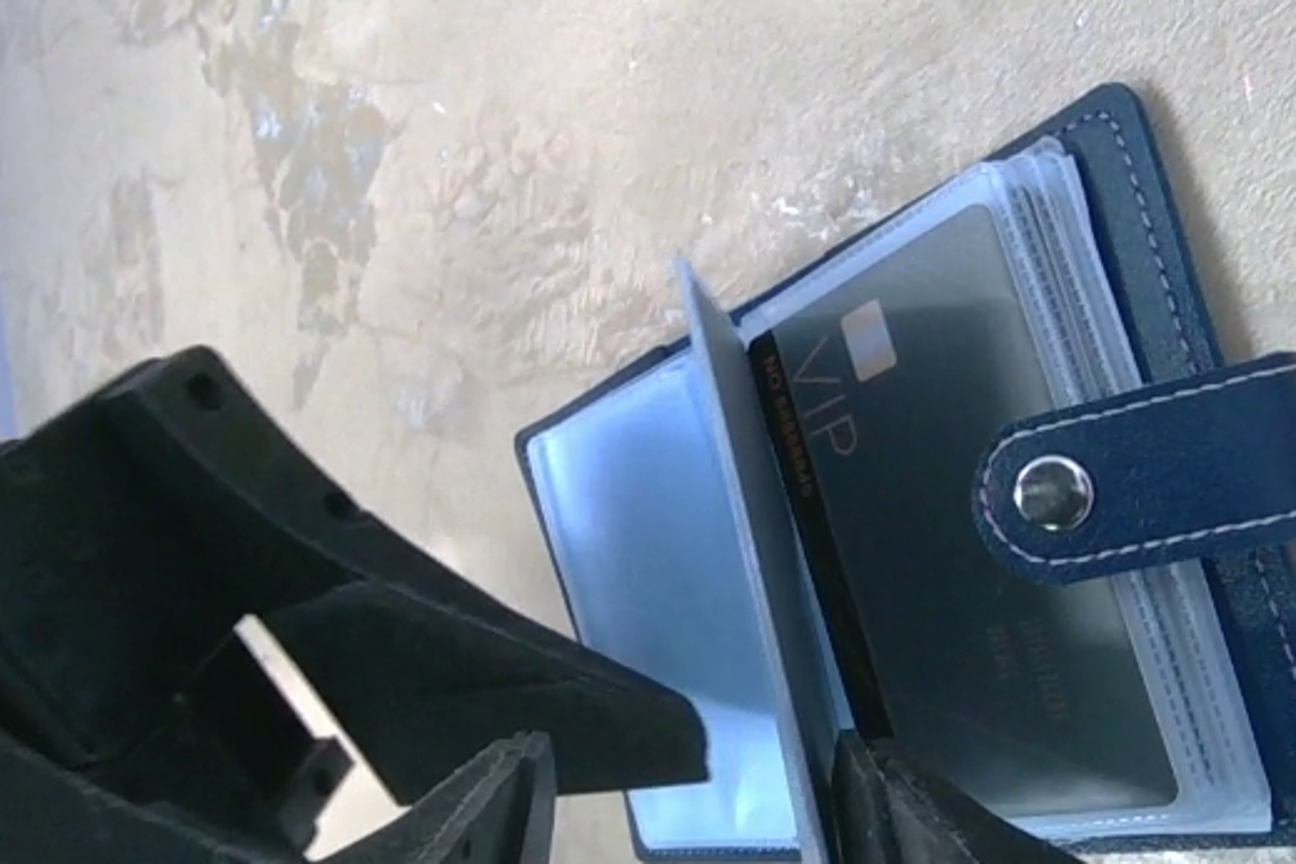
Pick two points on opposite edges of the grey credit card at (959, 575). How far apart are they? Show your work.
Physical span ≈ 8.6 cm
Edges: (862, 272), (1036, 814)
Apparent span = √((1036 − 862)² + (814 − 272)²) = 569 px
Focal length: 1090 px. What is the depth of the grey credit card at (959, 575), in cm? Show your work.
Depth = focal length × physical span / apparent span = 1090 × 8.6 / 569 = 16.5 cm
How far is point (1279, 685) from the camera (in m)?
0.14
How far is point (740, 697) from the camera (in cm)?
21.3
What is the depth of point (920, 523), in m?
0.17
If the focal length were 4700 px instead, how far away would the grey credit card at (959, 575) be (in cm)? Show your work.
Depth = focal length × physical span / apparent span = 4700 × 8.6 / 569 = 71.0 cm
